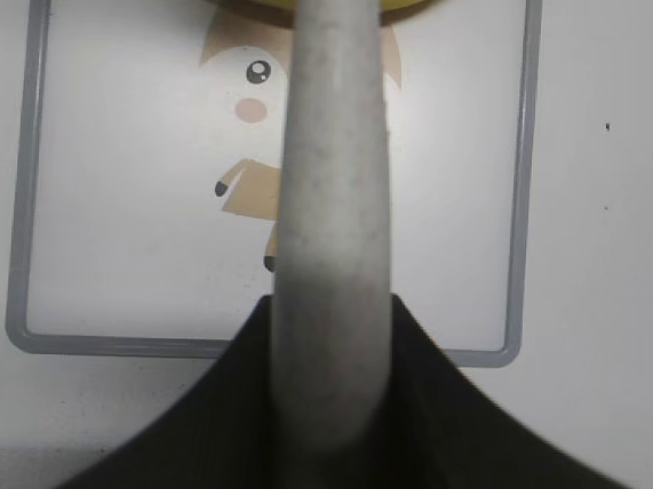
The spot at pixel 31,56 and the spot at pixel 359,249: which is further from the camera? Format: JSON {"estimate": "spot at pixel 31,56"}
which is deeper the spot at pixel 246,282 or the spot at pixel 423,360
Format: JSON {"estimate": "spot at pixel 246,282"}
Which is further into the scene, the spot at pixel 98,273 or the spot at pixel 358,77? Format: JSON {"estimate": "spot at pixel 98,273"}
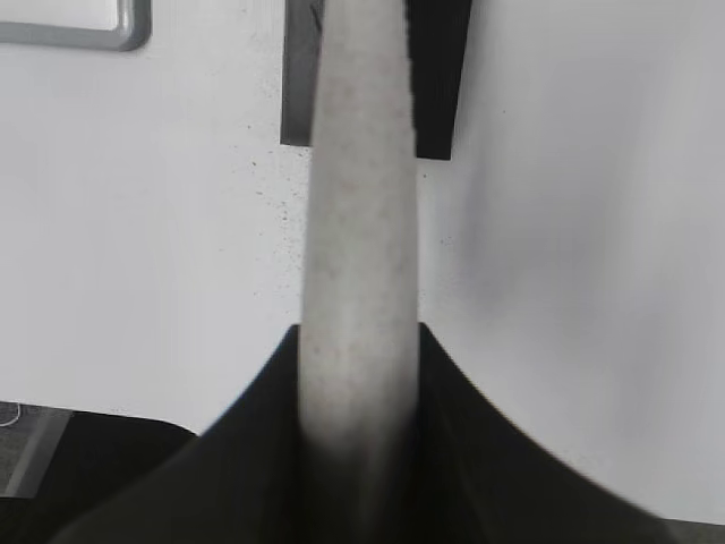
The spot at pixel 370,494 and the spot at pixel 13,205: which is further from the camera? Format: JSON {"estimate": "spot at pixel 13,205"}
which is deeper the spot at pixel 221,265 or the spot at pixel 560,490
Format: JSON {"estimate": "spot at pixel 221,265"}
